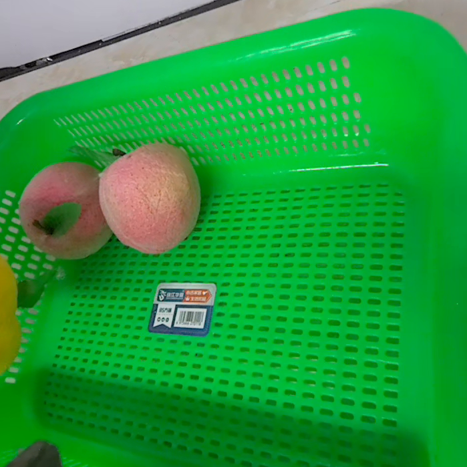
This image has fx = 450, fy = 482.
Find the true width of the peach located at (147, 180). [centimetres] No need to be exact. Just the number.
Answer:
7
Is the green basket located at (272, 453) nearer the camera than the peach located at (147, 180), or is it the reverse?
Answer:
green basket
